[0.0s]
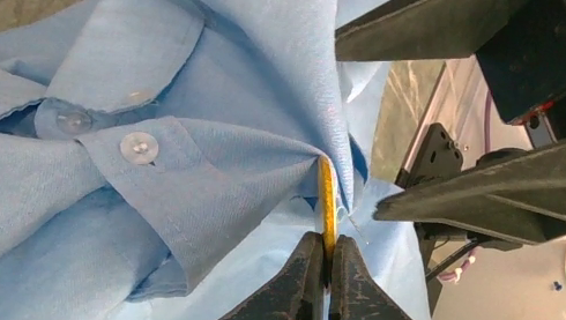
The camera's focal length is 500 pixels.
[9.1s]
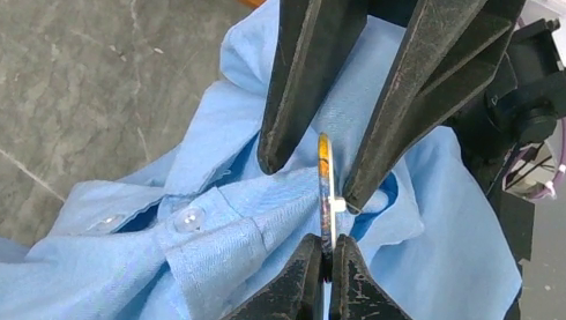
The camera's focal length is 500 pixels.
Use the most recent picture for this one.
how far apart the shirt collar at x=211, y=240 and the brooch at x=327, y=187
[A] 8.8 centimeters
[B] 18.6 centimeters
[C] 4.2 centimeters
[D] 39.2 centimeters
[C]
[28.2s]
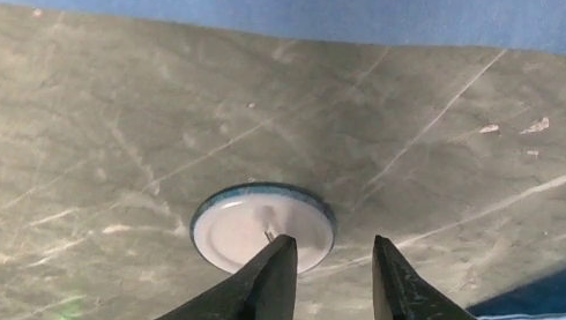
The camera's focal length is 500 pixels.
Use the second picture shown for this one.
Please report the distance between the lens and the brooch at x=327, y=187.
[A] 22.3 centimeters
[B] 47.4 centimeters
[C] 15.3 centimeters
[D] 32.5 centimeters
[C]
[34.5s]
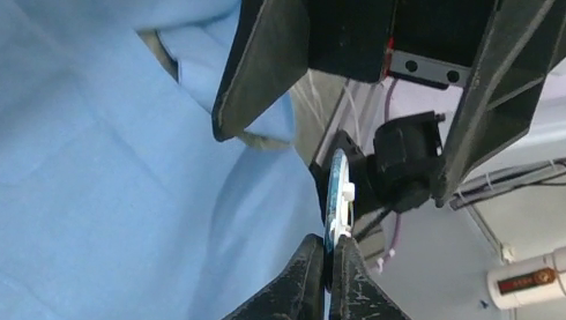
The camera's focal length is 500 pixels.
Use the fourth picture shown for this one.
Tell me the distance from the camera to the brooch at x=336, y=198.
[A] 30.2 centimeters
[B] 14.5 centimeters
[B]
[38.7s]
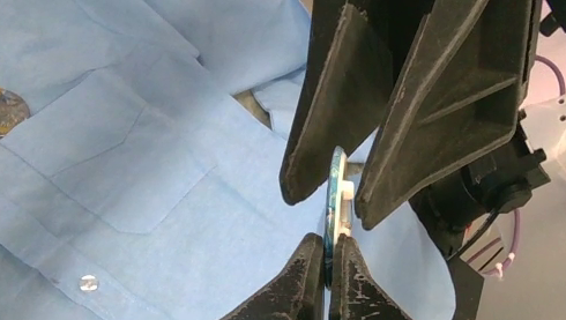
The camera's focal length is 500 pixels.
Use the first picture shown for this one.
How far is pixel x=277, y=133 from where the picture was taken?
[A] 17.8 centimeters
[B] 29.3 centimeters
[A]
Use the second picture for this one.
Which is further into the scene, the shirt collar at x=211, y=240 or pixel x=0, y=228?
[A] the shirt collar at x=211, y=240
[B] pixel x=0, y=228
[B]
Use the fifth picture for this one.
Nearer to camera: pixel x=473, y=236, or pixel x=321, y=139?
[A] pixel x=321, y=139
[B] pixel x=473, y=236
[A]
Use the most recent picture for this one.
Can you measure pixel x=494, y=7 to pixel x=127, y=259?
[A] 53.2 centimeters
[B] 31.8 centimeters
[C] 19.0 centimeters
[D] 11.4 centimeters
[B]
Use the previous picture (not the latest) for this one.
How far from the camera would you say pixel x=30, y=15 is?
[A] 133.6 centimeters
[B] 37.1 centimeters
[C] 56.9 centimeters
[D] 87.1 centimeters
[B]
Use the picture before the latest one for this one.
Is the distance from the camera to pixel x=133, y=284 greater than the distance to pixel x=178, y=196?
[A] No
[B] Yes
[A]
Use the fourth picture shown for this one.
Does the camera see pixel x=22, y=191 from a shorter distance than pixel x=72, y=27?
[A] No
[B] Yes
[B]
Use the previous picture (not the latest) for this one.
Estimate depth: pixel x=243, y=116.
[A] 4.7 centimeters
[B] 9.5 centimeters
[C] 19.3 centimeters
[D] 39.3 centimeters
[C]
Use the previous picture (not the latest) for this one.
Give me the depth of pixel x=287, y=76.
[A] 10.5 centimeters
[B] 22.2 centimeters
[B]
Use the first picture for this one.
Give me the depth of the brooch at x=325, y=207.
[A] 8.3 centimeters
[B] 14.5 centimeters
[B]
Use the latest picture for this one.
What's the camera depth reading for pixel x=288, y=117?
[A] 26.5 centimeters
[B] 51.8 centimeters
[B]
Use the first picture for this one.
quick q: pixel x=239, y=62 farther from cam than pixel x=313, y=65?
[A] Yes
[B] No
[A]
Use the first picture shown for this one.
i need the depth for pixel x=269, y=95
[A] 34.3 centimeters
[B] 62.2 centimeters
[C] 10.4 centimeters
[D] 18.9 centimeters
[D]
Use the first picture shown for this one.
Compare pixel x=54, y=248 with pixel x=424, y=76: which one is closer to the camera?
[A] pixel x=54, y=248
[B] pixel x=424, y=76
[A]
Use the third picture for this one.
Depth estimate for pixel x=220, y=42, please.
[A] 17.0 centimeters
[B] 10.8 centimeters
[B]
